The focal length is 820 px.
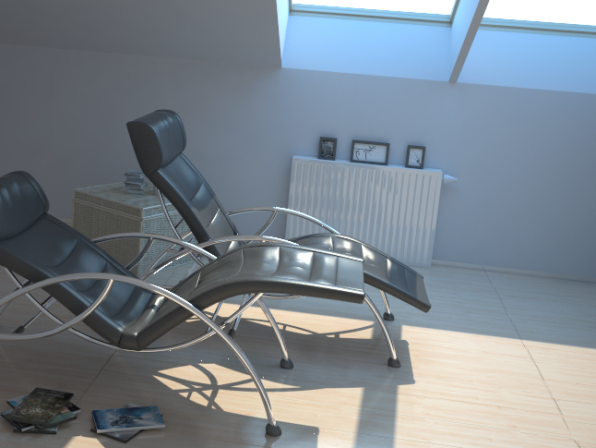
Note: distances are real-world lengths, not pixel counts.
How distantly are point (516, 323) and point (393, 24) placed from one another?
2.60 metres

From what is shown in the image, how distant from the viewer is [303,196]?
671 centimetres

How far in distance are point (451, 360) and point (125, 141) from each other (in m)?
3.37

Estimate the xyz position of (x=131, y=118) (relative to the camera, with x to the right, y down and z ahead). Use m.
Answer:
(-1.40, -0.89, 6.78)

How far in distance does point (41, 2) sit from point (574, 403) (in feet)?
14.7

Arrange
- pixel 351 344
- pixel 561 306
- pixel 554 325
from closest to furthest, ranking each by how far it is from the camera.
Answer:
pixel 351 344, pixel 554 325, pixel 561 306

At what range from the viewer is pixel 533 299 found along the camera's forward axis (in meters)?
6.25

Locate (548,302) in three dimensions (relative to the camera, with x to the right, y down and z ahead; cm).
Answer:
(183, 57, 622)

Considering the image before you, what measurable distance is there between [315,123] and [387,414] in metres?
3.09

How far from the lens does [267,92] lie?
21.8ft

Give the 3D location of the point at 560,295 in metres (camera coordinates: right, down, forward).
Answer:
(1.98, 0.53, 6.42)

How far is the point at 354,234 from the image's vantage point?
676 cm

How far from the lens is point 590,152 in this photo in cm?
661

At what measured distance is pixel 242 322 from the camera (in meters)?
5.17

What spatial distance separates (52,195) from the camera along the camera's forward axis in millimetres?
6987

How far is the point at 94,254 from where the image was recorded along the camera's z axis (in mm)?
4357

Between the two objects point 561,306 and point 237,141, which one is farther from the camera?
point 237,141

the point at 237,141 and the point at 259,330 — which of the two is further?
the point at 237,141

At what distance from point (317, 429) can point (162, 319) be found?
2.95 ft

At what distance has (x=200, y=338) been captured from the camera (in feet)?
12.6

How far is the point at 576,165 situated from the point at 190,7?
326 cm

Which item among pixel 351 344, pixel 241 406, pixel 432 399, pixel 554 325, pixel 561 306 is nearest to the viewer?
pixel 241 406

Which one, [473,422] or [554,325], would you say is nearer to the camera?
[473,422]
